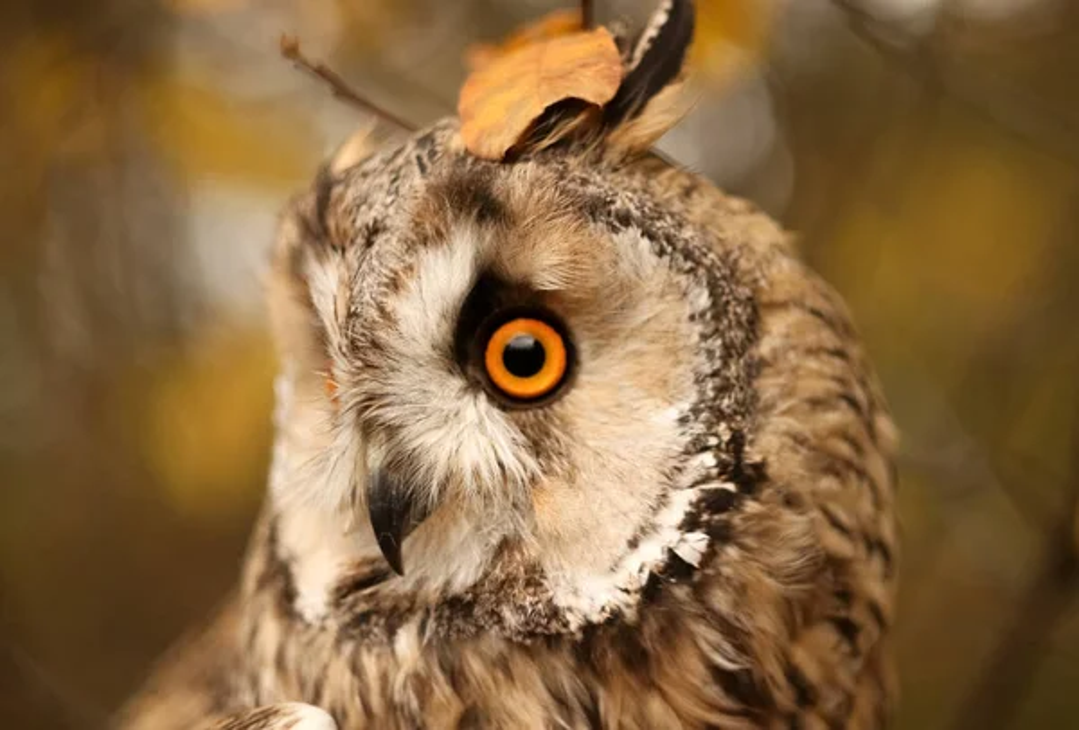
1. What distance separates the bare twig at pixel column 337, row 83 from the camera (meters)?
0.27 meters
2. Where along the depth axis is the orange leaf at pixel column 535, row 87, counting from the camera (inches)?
10 inches
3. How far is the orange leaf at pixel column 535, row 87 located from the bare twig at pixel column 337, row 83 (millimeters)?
37 millimeters
